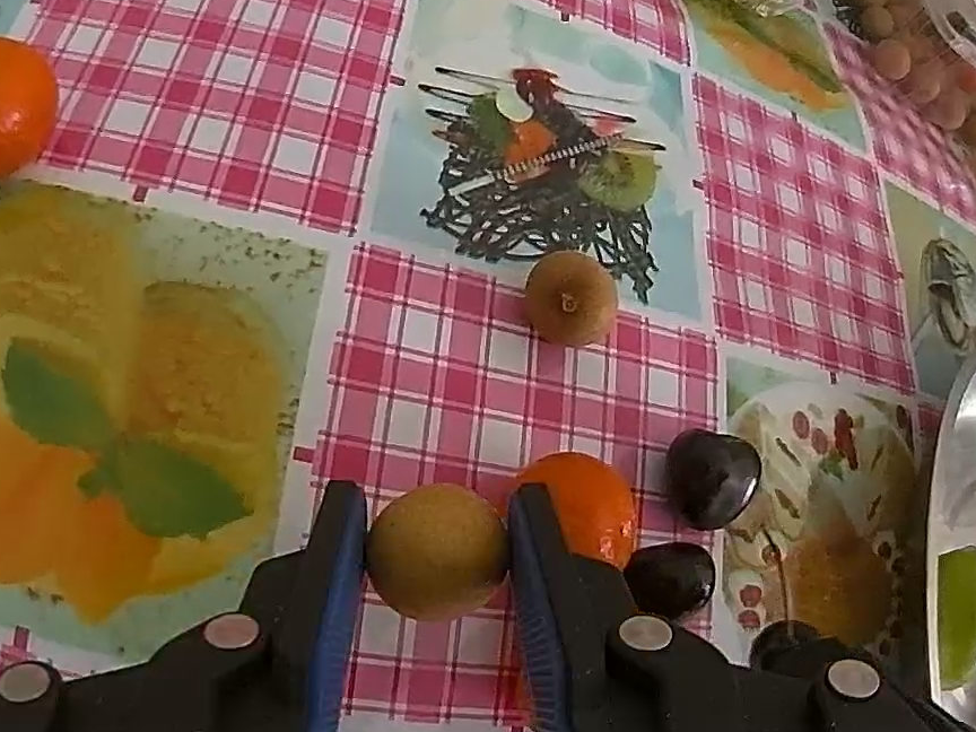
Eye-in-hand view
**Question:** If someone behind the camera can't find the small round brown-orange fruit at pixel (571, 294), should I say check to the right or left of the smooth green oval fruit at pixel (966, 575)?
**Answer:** Left.

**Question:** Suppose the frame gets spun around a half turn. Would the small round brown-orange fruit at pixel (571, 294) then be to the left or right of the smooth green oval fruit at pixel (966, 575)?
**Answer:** Right.

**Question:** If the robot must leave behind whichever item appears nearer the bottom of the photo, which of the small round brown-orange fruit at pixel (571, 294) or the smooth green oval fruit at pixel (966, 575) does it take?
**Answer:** The small round brown-orange fruit.

